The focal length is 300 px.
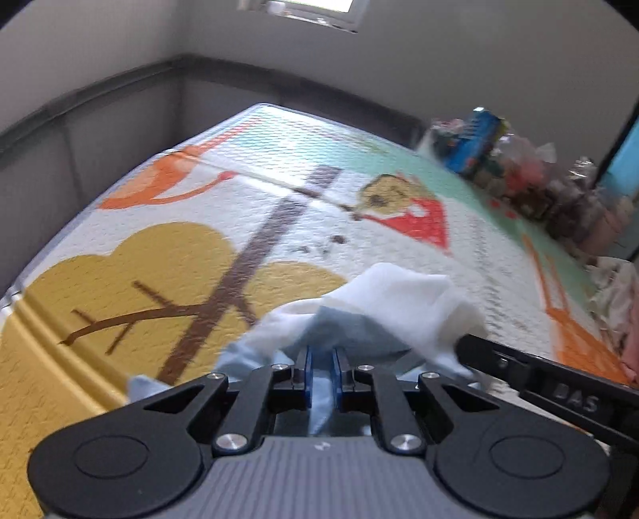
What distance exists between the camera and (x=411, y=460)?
5.2 centimetres

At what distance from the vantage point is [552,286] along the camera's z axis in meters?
0.390

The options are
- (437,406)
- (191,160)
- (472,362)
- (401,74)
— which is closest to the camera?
(437,406)

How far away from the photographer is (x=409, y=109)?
105.6 cm

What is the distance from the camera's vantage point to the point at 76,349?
164mm

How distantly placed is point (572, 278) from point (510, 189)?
241mm

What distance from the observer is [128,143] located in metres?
1.093

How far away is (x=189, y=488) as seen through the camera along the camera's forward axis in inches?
1.66

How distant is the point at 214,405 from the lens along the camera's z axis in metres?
0.077

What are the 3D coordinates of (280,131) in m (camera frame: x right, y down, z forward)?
(-0.074, -0.257, 0.469)

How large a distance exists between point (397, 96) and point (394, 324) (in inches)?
47.37

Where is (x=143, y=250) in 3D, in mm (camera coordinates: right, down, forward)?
(-165, -26, 237)

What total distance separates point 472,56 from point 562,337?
3.664 feet

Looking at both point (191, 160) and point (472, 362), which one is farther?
point (191, 160)

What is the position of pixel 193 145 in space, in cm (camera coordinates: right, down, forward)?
(-19.2, -20.0, 38.1)

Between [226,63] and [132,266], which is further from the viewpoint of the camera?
[226,63]

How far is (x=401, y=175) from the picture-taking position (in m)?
0.456

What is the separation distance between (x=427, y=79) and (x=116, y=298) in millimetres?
1256

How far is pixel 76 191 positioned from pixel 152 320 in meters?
1.238

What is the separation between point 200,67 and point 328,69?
66.8cm

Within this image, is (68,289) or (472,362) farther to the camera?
(68,289)

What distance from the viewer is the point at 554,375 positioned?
0.408 feet

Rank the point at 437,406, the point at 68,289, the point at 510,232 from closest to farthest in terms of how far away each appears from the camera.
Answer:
the point at 437,406 < the point at 68,289 < the point at 510,232
